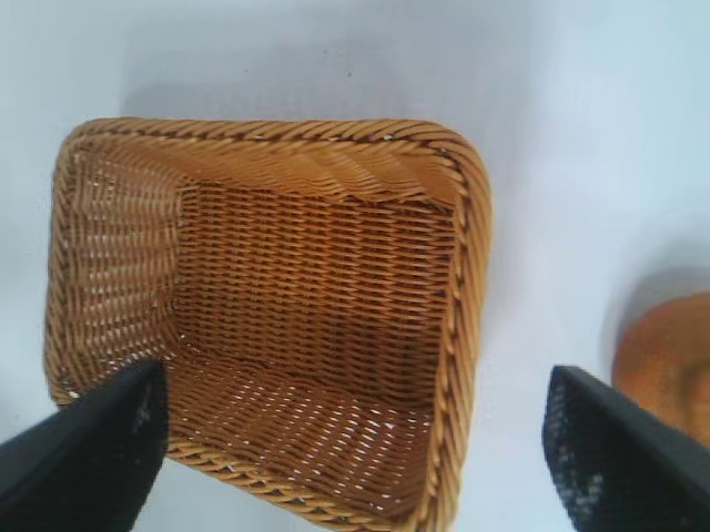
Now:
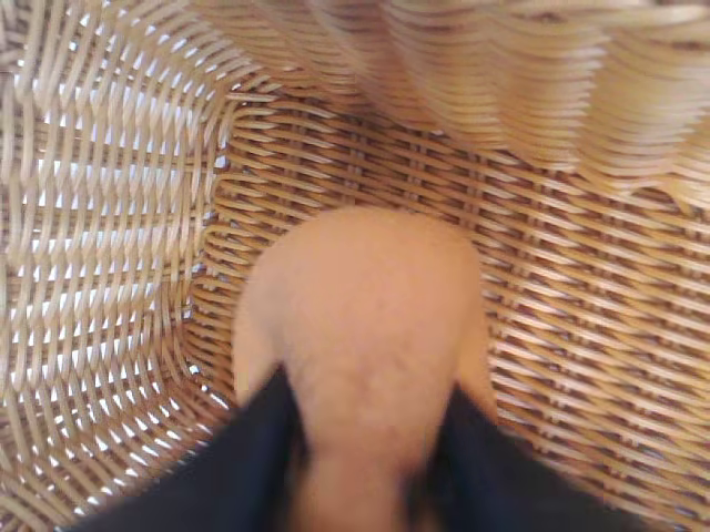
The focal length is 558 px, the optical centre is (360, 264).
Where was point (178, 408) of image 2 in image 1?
[175, 356]
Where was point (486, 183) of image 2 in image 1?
[292, 208]
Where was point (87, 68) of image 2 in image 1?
[103, 192]
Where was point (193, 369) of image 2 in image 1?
[182, 336]
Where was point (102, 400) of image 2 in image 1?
[133, 353]
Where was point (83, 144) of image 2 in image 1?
[107, 226]
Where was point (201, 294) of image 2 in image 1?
[179, 293]
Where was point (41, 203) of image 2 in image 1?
[91, 256]
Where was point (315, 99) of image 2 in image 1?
[215, 183]
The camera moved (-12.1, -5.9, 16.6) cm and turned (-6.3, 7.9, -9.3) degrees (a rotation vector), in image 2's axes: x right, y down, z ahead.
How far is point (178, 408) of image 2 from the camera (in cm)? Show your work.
Same point in image 1: (175, 356)
Lens distortion: small
With the camera's turn undone = (175, 356) rotated by (6.3, -7.9, 9.3) degrees = (79, 259)
Shift in y = 259 - 408 = -149 px
Pixels from centre = 259 - 264 = -5 px
Depth = (focal length * move down - pixels from centre * move ahead) / shift = (558 * (-5.9) - (-5) * 16.6) / (-149) = (-3292.2 - (-83)) / (-149) = -3209.2 / (-149) = 21.5 cm
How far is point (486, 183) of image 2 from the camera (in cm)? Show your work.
Same point in image 1: (292, 208)
Lens distortion: small
With the camera's turn undone = (292, 208) rotated by (6.3, -7.9, 9.3) degrees = (226, 126)
Shift in x = 226 - 486 = -260 px
Pixels from centre = 226 - 360 = -134 px
Depth = (focal length * move right - pixels from centre * move ahead) / shift = (558 * (-12.1) - (-134) * 16.6) / (-260) = (-6751.8 - (-2224.4)) / (-260) = -4527.4 / (-260) = 17.4 cm
